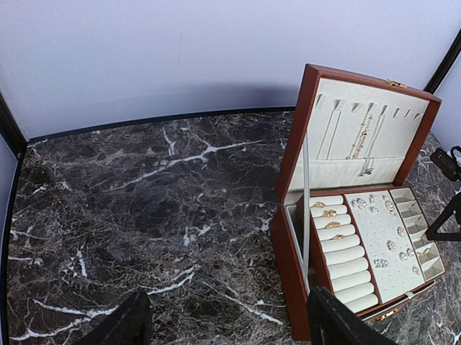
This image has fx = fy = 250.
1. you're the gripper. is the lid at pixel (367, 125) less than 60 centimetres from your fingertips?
yes
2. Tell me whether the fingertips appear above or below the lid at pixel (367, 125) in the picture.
below
